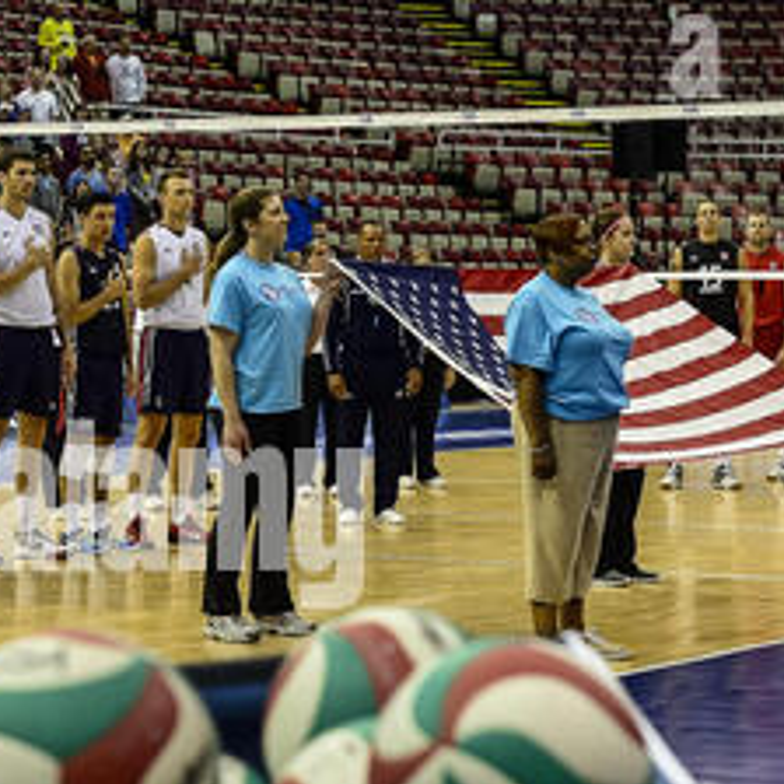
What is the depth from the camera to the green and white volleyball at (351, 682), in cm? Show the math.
Opposite edges: (266, 772), (449, 620)
True size across the line of sight ≈ 30.7 cm
Size in pixels = sqrt((449 - 266)^2 + (772 - 620)^2) = 238 px
Focal length ≈ 2460 px
Distance from the camera = focal length * true size / size in pixels = 2460 * 30.7 / 238 = 317.3 cm
